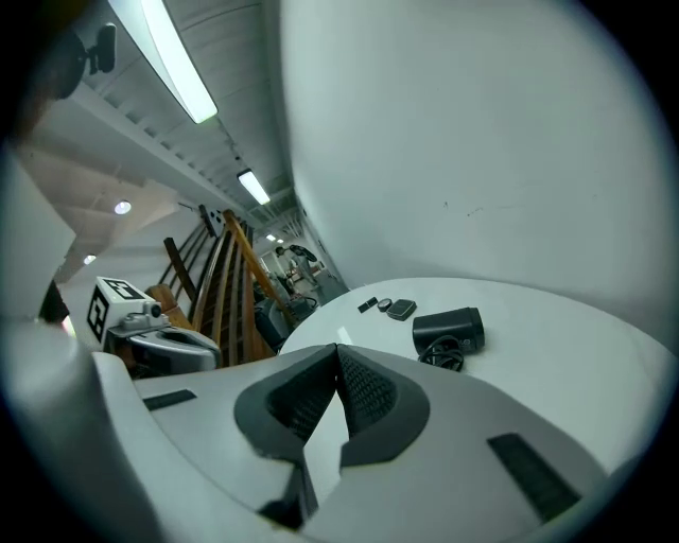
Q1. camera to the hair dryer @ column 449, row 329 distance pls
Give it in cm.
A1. Approximately 22.0 cm

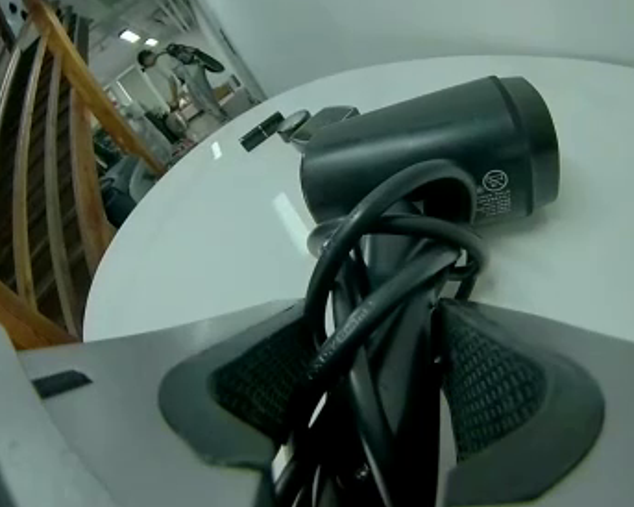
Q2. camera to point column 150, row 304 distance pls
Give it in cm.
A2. Approximately 31.2 cm

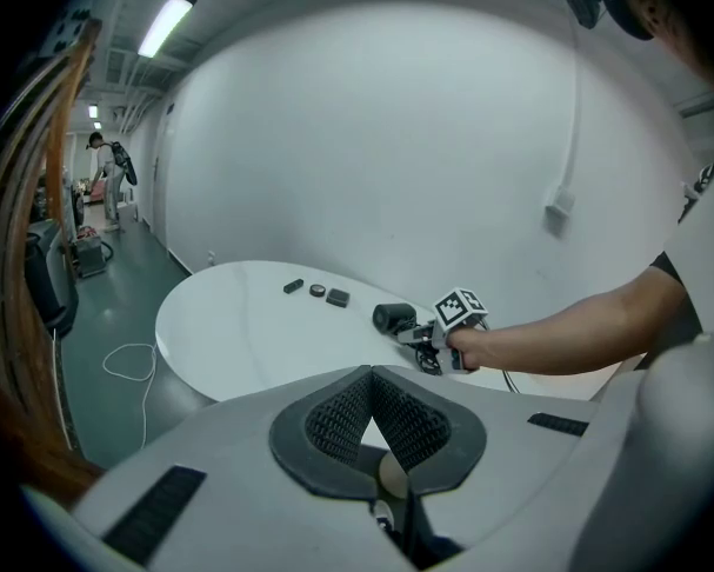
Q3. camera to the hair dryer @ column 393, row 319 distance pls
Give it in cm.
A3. Approximately 45.2 cm

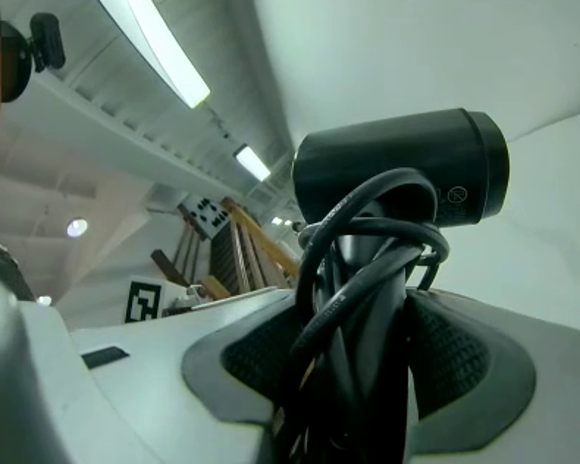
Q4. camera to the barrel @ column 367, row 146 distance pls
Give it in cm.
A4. Approximately 11.2 cm

